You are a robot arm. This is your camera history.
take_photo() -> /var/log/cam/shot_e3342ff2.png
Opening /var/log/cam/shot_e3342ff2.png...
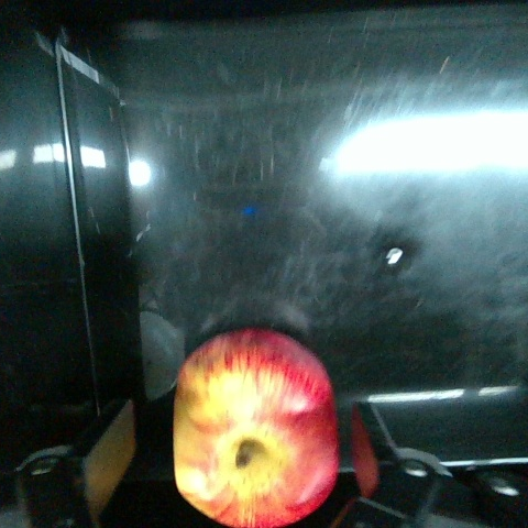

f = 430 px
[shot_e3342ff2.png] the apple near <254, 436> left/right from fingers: Right 0.6 centimetres
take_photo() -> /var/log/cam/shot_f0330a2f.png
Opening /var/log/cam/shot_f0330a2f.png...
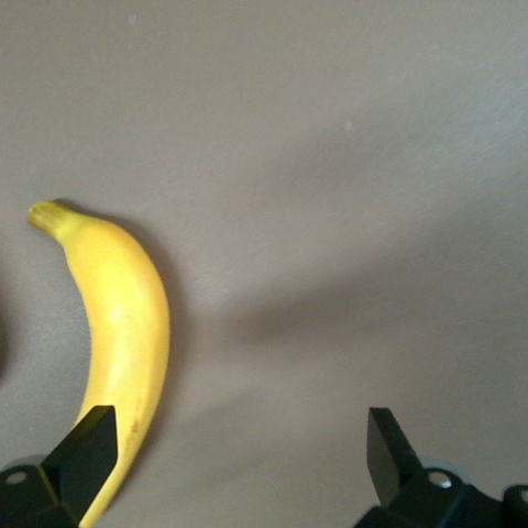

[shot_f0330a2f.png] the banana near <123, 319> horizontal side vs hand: Left
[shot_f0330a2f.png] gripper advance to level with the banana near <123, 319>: 4.4 centimetres
